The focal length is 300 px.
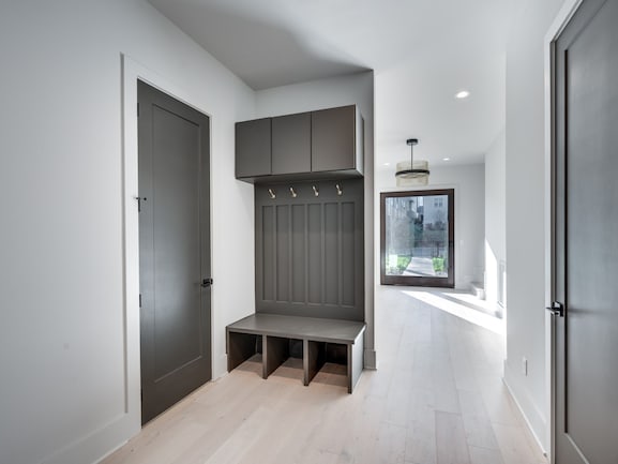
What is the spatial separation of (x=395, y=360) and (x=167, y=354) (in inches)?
84.6

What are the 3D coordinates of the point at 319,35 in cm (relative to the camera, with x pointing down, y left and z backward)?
(-160, -9, -243)

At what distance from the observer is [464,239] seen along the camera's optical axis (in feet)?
22.4

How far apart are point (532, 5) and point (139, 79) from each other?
262 centimetres

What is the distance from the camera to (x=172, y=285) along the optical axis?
7.67 ft

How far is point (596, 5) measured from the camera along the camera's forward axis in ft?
3.96

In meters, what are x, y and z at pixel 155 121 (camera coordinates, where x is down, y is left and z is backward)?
(-0.79, 1.09, -2.18)

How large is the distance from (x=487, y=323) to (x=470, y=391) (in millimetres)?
2278

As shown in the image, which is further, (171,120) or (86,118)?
(171,120)

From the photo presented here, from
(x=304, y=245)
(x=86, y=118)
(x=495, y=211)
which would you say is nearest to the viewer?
(x=86, y=118)

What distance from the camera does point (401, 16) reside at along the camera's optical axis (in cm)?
220

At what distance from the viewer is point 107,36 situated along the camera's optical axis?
1.85 m

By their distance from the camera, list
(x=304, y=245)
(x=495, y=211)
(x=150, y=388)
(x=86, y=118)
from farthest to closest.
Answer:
(x=495, y=211)
(x=304, y=245)
(x=150, y=388)
(x=86, y=118)

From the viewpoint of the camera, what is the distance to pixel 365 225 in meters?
2.92

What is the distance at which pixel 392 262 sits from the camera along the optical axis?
751 cm

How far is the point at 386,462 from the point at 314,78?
3.24 meters

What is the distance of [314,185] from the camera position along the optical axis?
315 centimetres

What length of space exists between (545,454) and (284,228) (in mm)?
2630

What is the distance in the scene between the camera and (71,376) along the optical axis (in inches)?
64.7

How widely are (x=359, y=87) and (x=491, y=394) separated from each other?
2.98 metres

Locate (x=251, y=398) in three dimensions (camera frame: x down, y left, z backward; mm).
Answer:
(1336, 460, -2425)

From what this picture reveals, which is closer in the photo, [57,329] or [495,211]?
[57,329]

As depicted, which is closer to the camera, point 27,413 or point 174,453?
point 27,413
